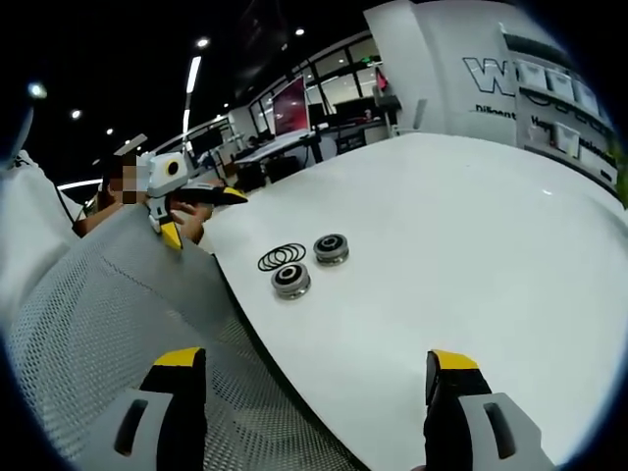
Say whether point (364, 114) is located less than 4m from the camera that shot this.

yep

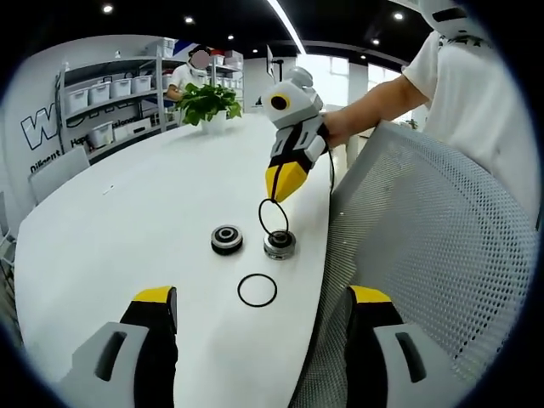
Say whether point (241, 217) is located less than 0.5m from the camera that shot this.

yep

